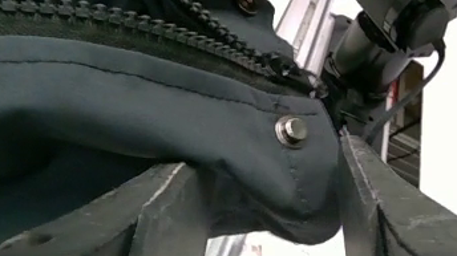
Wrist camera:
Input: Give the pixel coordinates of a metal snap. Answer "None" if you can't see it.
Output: 294,131
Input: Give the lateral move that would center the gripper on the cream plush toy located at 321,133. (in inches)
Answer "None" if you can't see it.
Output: None
